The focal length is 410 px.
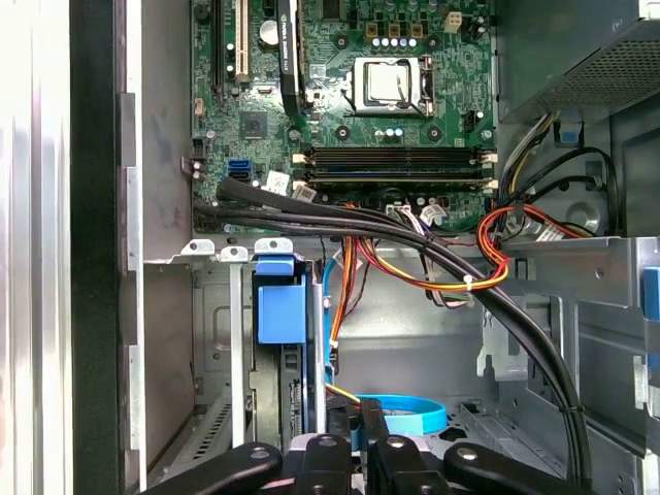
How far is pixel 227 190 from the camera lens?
26.3 centimetres

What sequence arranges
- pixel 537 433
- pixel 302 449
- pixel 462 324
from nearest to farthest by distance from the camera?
1. pixel 302 449
2. pixel 537 433
3. pixel 462 324

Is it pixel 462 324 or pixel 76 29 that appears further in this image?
pixel 462 324

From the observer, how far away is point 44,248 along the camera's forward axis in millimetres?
334

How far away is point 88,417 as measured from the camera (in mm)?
164

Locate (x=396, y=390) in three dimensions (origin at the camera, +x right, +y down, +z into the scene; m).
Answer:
(0.055, 0.115, 0.341)

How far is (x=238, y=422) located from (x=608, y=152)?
36.5cm

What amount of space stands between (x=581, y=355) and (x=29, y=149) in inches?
17.02

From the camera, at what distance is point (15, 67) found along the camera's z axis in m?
0.335

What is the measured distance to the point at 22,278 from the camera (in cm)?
33.2

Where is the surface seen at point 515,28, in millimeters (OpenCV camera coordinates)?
(143, -174, 313)

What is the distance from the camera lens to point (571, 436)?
210 millimetres

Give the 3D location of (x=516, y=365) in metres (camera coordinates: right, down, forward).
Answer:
(0.132, 0.080, 0.288)

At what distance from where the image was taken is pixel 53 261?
33.4 centimetres

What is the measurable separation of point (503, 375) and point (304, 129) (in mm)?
239

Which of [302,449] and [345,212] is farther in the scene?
[345,212]

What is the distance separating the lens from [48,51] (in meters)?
0.336

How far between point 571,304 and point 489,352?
72 mm

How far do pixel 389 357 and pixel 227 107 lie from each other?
24.3 cm

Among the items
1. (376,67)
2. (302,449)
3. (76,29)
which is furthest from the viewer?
(376,67)

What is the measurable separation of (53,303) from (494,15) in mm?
440

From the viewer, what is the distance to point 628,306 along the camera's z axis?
194 mm
